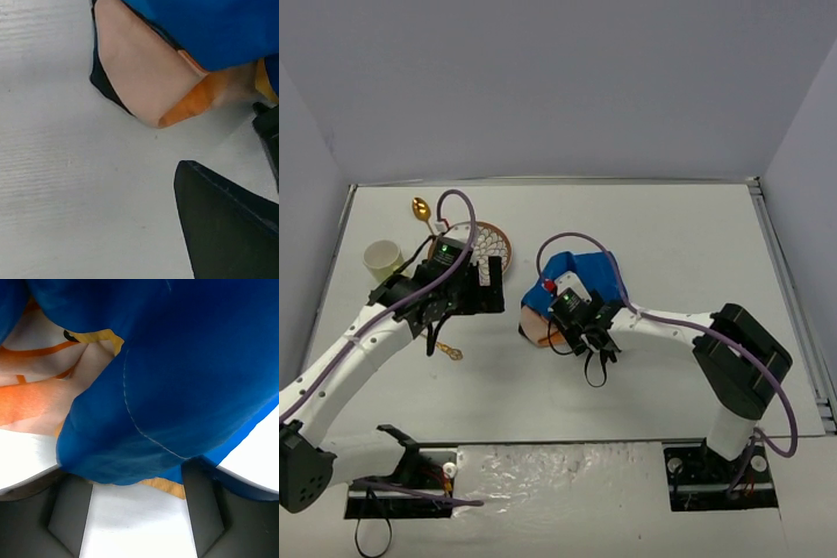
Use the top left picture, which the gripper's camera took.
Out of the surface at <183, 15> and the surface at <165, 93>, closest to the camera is the surface at <183, 15>.
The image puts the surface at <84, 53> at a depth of 12.3 inches.
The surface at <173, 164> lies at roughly 14.0 inches from the camera.
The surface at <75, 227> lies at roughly 13.3 inches from the camera.
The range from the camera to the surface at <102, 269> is 13.9 inches.
